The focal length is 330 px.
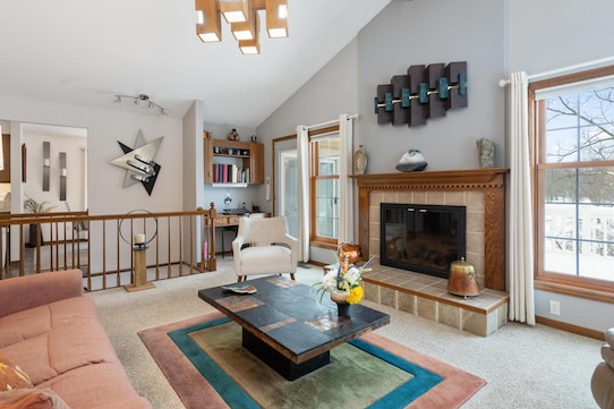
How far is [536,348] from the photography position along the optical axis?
2.59 metres

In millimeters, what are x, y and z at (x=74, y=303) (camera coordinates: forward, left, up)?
(2158, 1542, -650)

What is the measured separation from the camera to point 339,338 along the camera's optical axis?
1.88 meters

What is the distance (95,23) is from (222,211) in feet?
11.0

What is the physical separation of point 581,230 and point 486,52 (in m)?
1.88

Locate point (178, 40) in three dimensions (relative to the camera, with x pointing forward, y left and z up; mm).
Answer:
(3837, 1540, 1966)

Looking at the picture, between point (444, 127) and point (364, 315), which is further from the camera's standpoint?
point (444, 127)

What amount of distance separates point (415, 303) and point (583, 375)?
1.27 metres

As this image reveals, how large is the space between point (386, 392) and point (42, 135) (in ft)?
27.3

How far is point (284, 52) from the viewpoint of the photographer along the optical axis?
4.47 m

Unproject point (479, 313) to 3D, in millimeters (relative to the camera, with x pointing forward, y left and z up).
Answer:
(2799, -1439, -904)

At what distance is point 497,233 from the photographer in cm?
321

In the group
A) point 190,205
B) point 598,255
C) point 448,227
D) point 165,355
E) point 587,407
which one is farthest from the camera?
point 190,205

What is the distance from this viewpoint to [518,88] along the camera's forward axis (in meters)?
2.96

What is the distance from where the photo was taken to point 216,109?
5.41 m

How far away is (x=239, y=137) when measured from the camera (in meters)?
6.22

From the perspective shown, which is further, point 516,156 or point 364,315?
point 516,156

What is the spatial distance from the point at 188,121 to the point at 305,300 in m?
3.97

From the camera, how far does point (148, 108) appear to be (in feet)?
16.3

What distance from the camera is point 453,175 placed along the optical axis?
11.1ft

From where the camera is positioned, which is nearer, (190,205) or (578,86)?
(578,86)

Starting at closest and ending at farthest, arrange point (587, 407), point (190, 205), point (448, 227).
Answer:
point (587, 407) < point (448, 227) < point (190, 205)

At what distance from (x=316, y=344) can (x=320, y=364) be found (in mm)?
519
